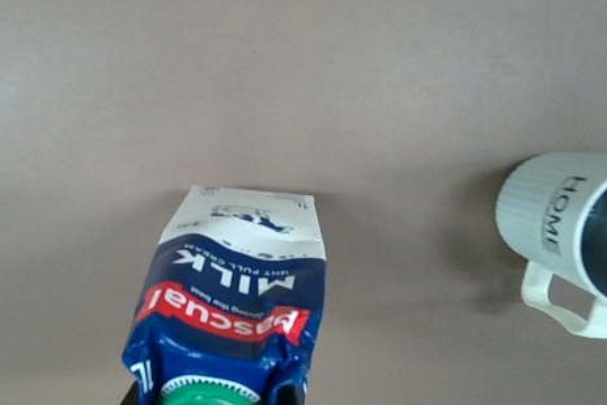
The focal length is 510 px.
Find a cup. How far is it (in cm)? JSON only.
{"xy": [577, 212], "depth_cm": 26.4}
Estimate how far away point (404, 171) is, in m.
0.352
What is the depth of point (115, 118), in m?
0.349
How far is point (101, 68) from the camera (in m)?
0.342
